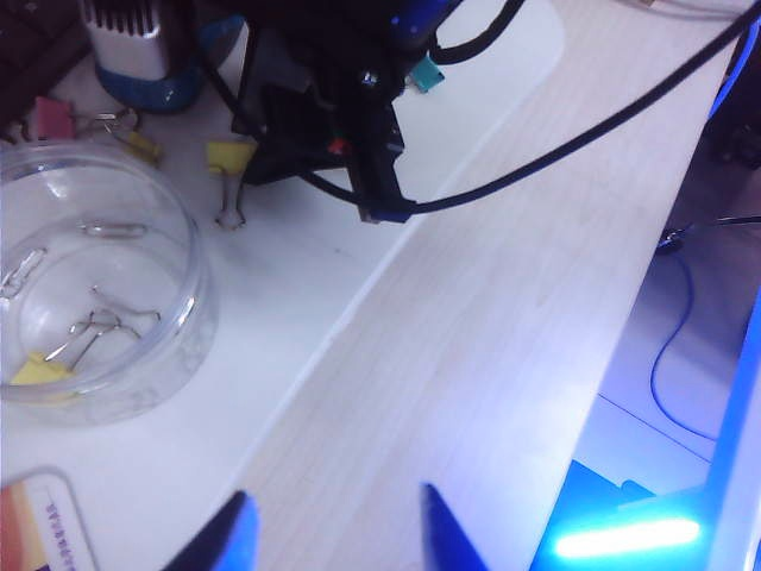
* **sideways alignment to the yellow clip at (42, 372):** Left 13.8 cm.
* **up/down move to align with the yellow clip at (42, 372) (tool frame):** Down 6.2 cm.
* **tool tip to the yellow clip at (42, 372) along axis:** 11.5 cm.
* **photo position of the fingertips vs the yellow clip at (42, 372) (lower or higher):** Lower.
